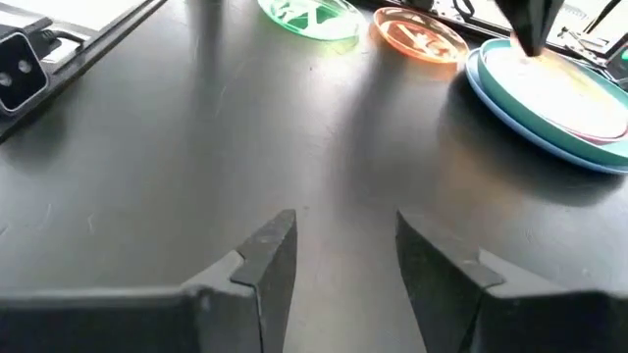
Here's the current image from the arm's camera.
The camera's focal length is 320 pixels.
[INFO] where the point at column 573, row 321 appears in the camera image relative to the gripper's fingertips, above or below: below
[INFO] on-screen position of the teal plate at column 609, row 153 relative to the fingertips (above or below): above
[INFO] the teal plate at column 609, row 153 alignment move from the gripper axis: 320 mm right, then 44 mm down
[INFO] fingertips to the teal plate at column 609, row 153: 408 mm
